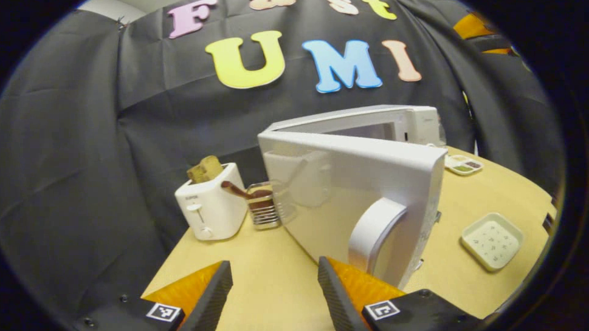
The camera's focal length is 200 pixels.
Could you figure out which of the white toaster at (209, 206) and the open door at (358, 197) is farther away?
The white toaster
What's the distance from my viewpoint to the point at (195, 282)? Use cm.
9.0 cm
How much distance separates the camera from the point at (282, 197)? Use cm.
36.6 cm
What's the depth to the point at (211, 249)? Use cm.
40.7 cm
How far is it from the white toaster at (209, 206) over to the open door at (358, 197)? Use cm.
36.9 cm
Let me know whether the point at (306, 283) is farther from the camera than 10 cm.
Yes
